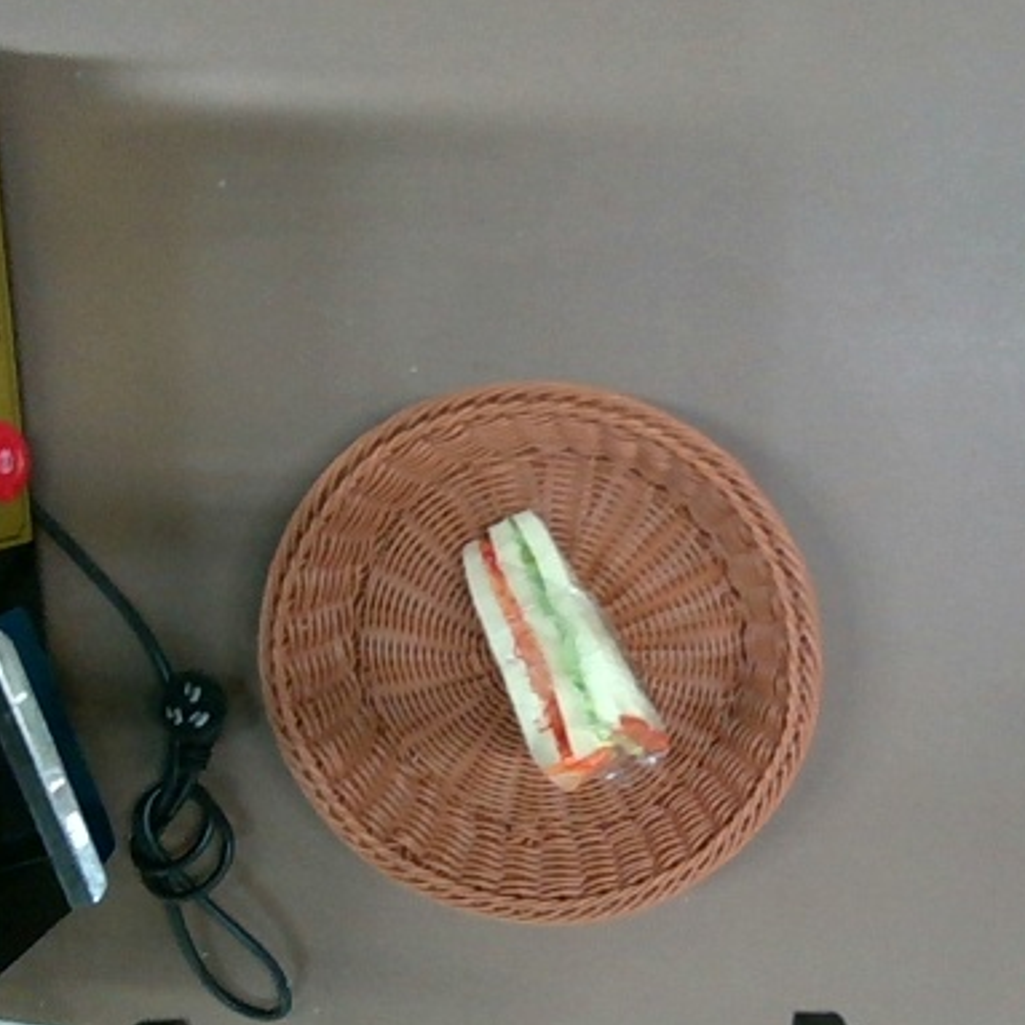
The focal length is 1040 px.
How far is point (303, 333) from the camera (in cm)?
55.8
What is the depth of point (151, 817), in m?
0.599
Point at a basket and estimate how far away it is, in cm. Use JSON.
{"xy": [354, 742], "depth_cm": 58.4}
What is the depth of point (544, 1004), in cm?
64.9
